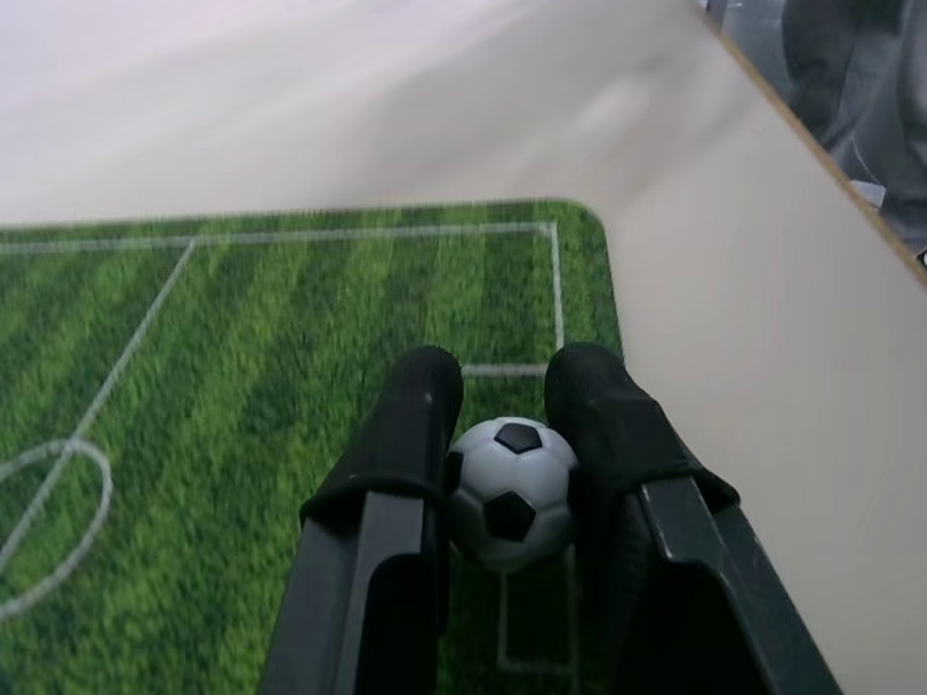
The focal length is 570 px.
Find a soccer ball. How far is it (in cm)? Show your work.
Pixel: (510, 464)
Edges: (512, 417), (512, 571)
Span in the image = 571 - 417 = 154 px
Physical span ≈ 2.1 cm
Depth = focal length × physical span / span in the image = 570 × 2.1 / 154 = 7.8 cm
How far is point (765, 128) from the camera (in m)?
0.184
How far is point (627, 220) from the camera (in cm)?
15.9
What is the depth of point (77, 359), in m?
0.152
